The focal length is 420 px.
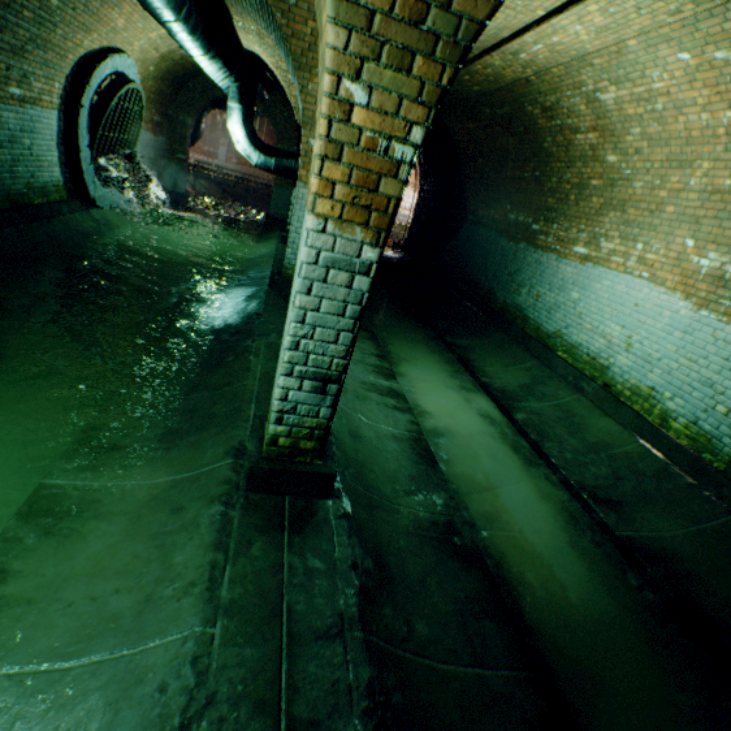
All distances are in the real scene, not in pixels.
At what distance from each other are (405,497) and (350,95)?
3076 mm

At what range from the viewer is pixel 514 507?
4333 mm

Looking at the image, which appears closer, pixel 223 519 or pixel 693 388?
pixel 223 519

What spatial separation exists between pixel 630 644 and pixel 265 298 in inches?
238

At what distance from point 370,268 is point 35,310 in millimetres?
5312

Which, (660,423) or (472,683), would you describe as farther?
(660,423)

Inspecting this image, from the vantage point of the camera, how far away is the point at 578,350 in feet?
23.2

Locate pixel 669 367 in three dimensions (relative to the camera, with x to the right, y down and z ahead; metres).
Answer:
(3.96, 0.02, 5.47)

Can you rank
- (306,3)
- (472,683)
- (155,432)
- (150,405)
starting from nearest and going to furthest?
(472,683)
(155,432)
(150,405)
(306,3)

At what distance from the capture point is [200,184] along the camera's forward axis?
26.2m

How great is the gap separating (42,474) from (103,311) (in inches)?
136

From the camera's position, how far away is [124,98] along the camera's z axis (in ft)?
29.8

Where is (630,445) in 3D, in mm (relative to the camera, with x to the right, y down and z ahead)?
(3441, 1031, 5494)

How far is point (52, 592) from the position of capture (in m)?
2.29

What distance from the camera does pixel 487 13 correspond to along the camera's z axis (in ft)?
6.00

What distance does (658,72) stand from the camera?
4.79 m

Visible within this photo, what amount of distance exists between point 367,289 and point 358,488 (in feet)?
5.62

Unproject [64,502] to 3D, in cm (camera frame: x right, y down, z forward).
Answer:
(-204, 92, 283)

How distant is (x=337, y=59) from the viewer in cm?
189

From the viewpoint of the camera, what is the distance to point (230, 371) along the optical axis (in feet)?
15.1

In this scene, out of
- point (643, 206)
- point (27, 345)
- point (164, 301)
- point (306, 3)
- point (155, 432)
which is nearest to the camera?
point (155, 432)

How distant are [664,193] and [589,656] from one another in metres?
5.73

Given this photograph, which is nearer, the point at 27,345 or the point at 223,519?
the point at 223,519
